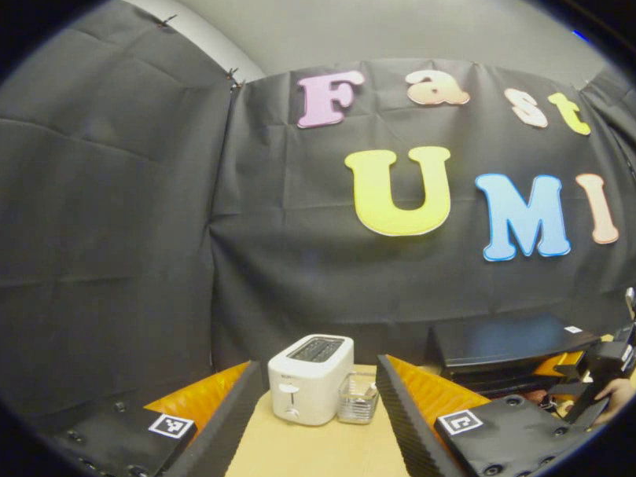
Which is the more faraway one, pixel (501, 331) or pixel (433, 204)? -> It's pixel (433, 204).
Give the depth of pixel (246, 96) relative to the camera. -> 116.7 cm from the camera.
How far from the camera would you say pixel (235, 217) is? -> Roughly 94.2 cm.
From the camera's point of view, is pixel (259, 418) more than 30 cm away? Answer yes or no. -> yes
